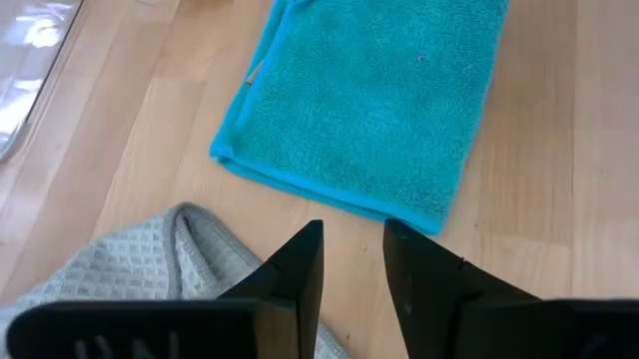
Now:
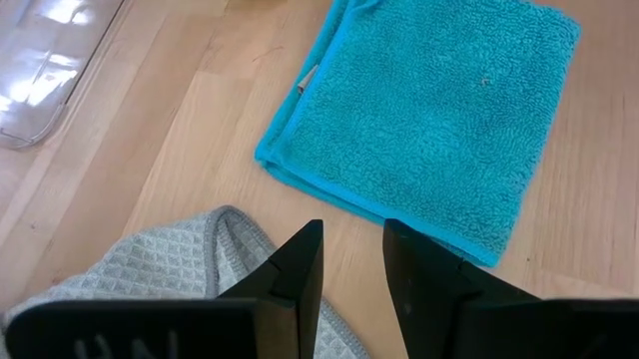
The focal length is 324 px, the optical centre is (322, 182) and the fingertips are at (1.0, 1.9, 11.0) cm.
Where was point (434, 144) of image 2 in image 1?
[377, 123]
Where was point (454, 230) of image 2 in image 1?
[397, 202]
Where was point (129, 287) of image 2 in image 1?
[92, 289]
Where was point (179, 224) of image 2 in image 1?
[139, 225]
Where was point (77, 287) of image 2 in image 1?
[40, 294]
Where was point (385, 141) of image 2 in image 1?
[331, 125]
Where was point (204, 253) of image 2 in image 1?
[164, 250]
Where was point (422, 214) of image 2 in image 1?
[368, 191]
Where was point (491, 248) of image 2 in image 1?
[433, 216]
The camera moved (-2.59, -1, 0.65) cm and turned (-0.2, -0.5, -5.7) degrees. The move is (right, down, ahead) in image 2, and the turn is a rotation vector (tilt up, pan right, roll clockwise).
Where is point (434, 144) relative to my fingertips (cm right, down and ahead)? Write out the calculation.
Match in image 1: (377, 123)
Lens distortion: small
Corrected for the turn = (377, 123) rotated by (0.2, 0.5, 5.7) degrees = (386, 128)
Disparity in x = 386 − 434 = -48 px
Pixels from centre = 386 − 322 = 64 px
Depth = (focal length × move right − pixels from centre × move ahead) ÷ disparity = (324 × (-2.59) − 64 × 0.65) ÷ (-48) = (-839.16 − 41.6) ÷ (-48) = -880.76 ÷ (-48) = 18.3 cm
Right of the camera = (x − centre x) × depth ÷ focal length = (434 − 322) × 18.3 ÷ 324 = 6.3 cm
Down from the camera = (y − centre y) × depth ÷ focal length = (144 − 182) × 18.3 ÷ 324 = -2.1 cm
Offset = (right, down, depth) − fingertips = (6.3, -2.1, 18.3) − (1.0, 1.9, 11.0) = (5.3, -4.0, 7.3) cm
Would the fingertips close on that exact spot? no
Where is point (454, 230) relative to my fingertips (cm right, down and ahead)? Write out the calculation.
Match in image 1: (397, 202)
Lens distortion: small
Corrected for the turn = (397, 202) rotated by (0.2, 0.5, 5.7) degrees = (398, 208)
Disparity in x = 398 − 454 = -56 px
Pixels from centre = 398 − 322 = 76 px
Depth = (focal length × move right − pixels from centre × move ahead) ÷ disparity = (324 × (-2.59) − 76 × 0.65) ÷ (-56) = (-839.16 − 49.4) ÷ (-56) = -888.56 ÷ (-56) = 15.9 cm
Right of the camera = (x − centre x) × depth ÷ focal length = (454 − 322) × 15.9 ÷ 324 = 6.5 cm
Down from the camera = (y − centre y) × depth ÷ focal length = (230 − 182) × 15.9 ÷ 324 = 2.4 cm
Offset = (right, down, depth) − fingertips = (6.5, 2.4, 15.9) − (1.0, 1.9, 11.0) = (5.5, 0.5, 4.9) cm
Would the fingertips close on that exact spot? no
